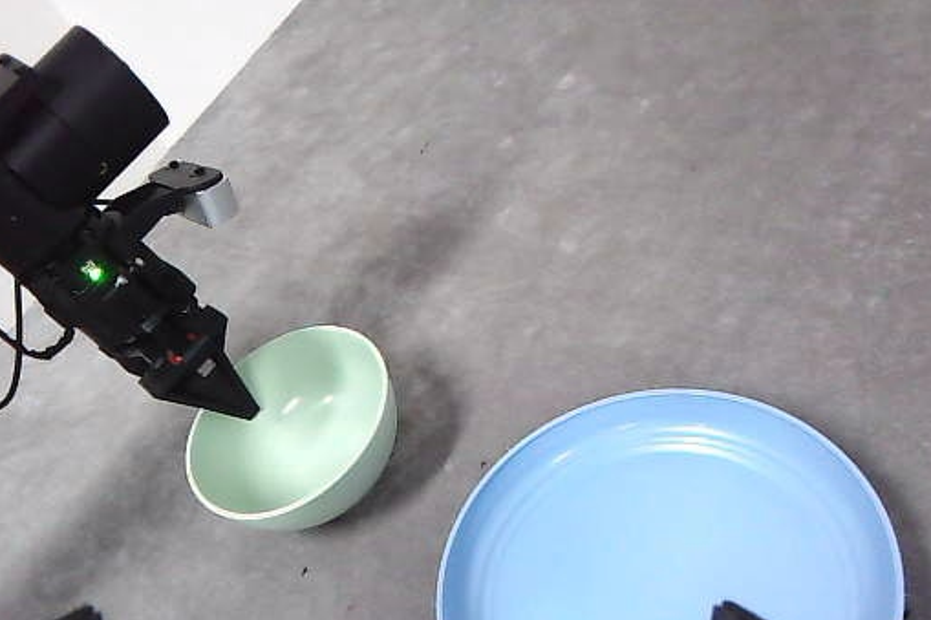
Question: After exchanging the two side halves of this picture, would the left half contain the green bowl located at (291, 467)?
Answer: no

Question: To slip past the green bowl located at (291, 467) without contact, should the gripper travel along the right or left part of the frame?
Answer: right

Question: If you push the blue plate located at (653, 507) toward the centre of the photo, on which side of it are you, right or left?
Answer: right

